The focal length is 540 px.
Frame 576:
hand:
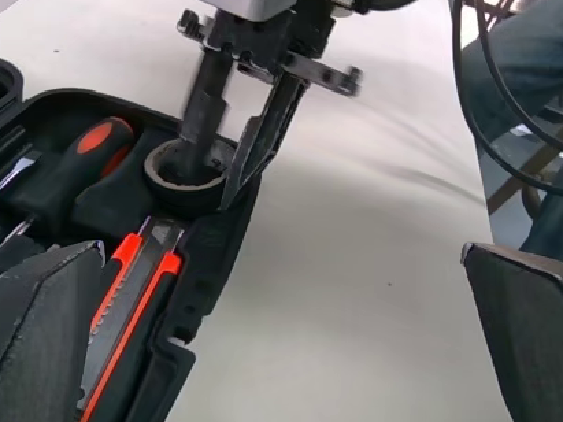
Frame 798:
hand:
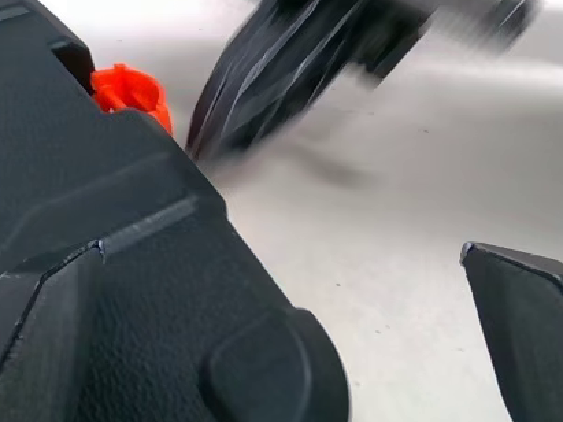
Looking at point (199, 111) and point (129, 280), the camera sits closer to point (129, 280).
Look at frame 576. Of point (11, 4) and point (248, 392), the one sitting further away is point (11, 4).
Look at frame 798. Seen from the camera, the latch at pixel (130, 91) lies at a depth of 16.4 centimeters.
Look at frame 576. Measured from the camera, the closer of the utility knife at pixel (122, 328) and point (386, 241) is the utility knife at pixel (122, 328).
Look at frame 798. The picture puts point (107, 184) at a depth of 13.1 centimeters.
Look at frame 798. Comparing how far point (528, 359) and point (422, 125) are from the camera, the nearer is point (528, 359).
